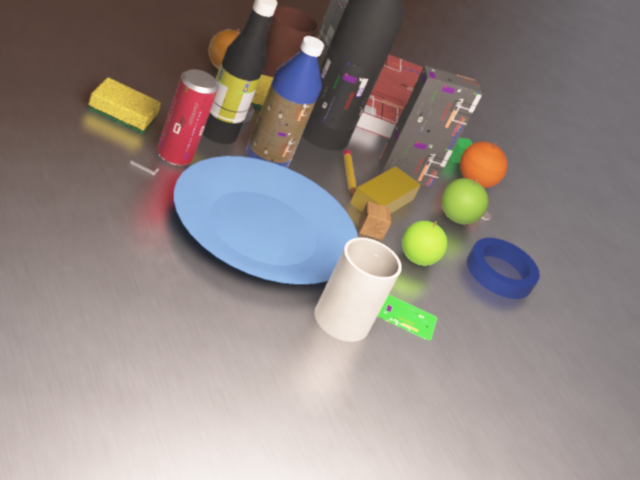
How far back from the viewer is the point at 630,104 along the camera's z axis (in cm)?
235.2

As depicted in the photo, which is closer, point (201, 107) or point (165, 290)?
point (165, 290)

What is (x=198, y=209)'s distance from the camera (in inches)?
60.81

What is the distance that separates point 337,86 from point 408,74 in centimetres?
33.2

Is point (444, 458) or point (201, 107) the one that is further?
point (201, 107)

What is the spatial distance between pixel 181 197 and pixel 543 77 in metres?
1.033

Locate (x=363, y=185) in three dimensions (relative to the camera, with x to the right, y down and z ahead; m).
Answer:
(0.065, -0.081, 1.698)

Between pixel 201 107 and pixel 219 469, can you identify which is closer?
pixel 219 469

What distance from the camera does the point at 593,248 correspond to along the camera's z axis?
1856mm

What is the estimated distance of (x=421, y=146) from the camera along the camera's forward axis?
1767 mm

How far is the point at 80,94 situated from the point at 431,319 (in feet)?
1.994

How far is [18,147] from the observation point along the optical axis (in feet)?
5.002

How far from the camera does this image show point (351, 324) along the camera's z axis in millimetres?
1442

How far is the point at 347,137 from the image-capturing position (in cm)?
179.9

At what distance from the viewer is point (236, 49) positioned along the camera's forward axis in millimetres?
1621

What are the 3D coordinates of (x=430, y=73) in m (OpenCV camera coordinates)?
(0.165, -0.248, 1.703)

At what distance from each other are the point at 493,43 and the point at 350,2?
73.4 cm
